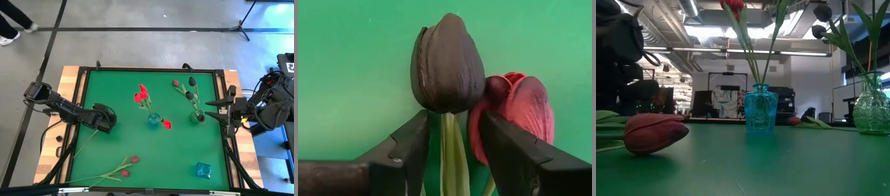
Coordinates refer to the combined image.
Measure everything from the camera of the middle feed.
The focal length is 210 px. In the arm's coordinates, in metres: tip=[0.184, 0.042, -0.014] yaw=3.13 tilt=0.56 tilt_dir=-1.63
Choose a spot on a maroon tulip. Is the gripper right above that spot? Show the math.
Maroon tulip: pixel (447, 65)
Where the gripper would land: (449, 119)
Error right in the image: about -0.004 m
Error up in the image: about 0.020 m
Image right, in the arm's axes = (cos(yaw), sin(yaw)) = (cos(3.13), sin(3.13)) = (-1.000, 0.012)
Image up, in the arm's axes = (-sin(yaw), cos(yaw)) = (-0.012, -1.000)
Move = error right * image right + error up * image up = -0.004 * (-1.000, 0.012) + 0.020 * (-0.012, -1.000) = (0.004, -0.020) m
Goal = tip + move = (0.184, 0.042) + (0.004, -0.020) = (0.188, 0.022) m
Distance to move = sqrt(0.004^2 + (-0.020)^2) = 0.02040 m
Lined up (within 0.02 m)? 0.02040 >= 0.02, so no
